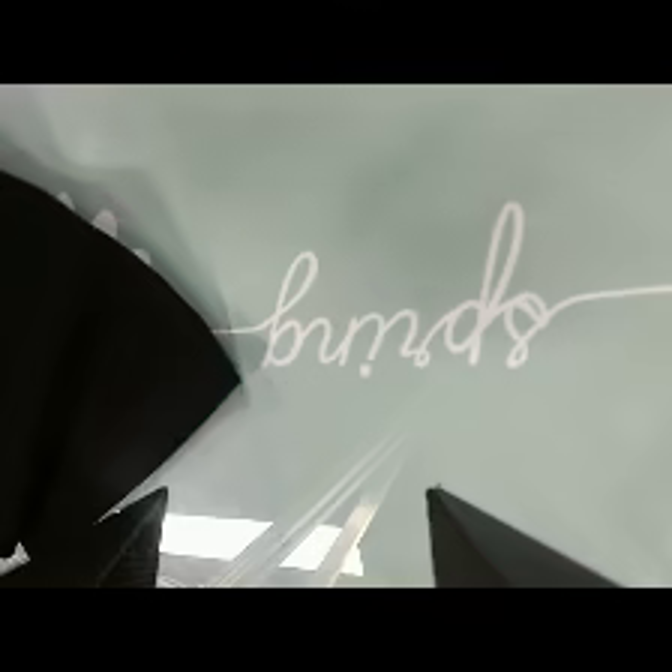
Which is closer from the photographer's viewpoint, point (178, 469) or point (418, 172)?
point (418, 172)

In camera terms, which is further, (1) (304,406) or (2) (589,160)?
(1) (304,406)

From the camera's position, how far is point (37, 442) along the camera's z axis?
27.7cm

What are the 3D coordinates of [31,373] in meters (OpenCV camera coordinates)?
(-0.102, 0.000, 0.271)

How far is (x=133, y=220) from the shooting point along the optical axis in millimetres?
258

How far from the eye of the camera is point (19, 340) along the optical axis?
0.883 feet

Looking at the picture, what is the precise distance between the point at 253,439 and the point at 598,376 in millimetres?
127

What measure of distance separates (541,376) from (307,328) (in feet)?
0.258

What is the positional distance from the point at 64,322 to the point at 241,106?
10.8 centimetres

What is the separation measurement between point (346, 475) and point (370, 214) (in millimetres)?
95

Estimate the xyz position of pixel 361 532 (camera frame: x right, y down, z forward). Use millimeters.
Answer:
(26, 60, 257)

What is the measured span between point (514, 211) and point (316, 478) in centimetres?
12.0

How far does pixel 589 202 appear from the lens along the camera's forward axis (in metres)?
0.181

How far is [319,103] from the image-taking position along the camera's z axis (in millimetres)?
208

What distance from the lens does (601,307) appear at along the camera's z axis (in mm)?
189

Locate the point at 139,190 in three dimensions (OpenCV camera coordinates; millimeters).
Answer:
(-56, -67, 252)

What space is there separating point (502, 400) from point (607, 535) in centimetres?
5.2

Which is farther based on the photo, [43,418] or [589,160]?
[43,418]

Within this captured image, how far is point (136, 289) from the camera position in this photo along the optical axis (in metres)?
0.259

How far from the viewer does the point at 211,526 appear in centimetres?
29.1

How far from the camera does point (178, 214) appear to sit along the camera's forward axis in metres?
0.247
